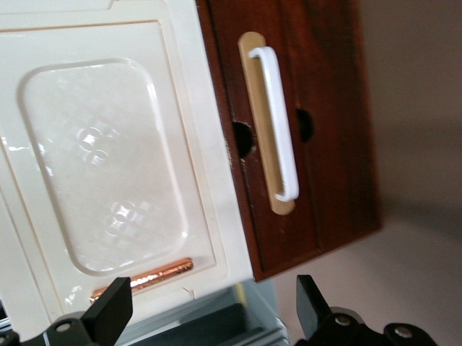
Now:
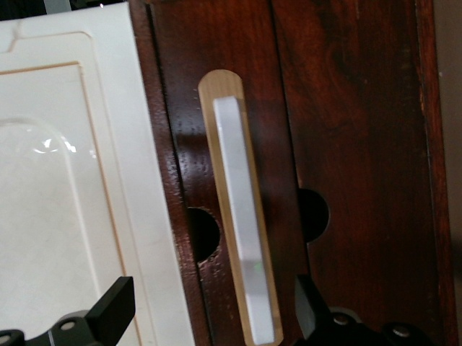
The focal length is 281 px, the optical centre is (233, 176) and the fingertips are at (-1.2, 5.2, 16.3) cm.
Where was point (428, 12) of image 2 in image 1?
[357, 7]
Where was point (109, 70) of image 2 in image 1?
[179, 27]
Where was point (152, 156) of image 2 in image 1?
[210, 89]
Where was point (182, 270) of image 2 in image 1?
[231, 165]
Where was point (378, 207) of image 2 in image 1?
[339, 121]
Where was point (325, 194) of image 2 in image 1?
[311, 112]
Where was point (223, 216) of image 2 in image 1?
[257, 126]
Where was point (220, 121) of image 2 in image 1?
[265, 59]
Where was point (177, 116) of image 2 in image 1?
[225, 60]
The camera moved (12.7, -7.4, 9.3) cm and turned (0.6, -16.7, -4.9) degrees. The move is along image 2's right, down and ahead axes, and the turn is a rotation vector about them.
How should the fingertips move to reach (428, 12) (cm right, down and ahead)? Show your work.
In image 1: (357, 7)
Lens distortion: small
With the camera's turn undone = (357, 7) rotated by (-0.6, 16.7, 4.9) degrees = (490, -7)
Parallax in x = 490 - 428 = 62 px
Pixels from centre = 490 - 233 = 257 px
Depth = (focal length · move right - pixels from centre · move ahead) / parallax = (281 · 12.7 - 257 · 9.3) / 62 = (3568.7 - 2390.1) / 62 = 1178.6 / 62 = 19.0 cm
Right of the camera ≈ 13.3 cm
Down from the camera ≈ -11.2 cm
Offset = (right, down, depth) - fingertips = (13.3, -11.2, 19.0) - (-1.2, 5.2, 16.3) = (14.5, -16.4, 2.7) cm
Would closing now pinch that exact spot? no
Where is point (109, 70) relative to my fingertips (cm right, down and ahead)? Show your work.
In image 1: (179, 27)
Lens distortion: small
With the camera's turn undone = (179, 27) rotated by (-0.6, 16.7, 4.9) degrees = (274, 31)
Parallax in x = 274 - 109 = 165 px
Pixels from centre = 274 - 233 = 41 px
Depth = (focal length · move right - pixels from centre · move ahead) / parallax = (281 · 12.7 - 41 · 9.3) / 165 = (3568.7 - 381.3) / 165 = 3187.4 / 165 = 19.3 cm
Right of the camera = (x - centre x) · depth / focal length = (109 - 233) · 19.3 / 281 = -8.5 cm
Down from the camera = (y - centre y) · depth / focal length = (70 - 176) · 19.3 / 281 = -7.3 cm
Offset = (right, down, depth) - fingertips = (-8.5, -7.3, 19.3) - (-1.2, 5.2, 16.3) = (-7.3, -12.5, 3.0) cm
Would closing now pinch that exact spot? no
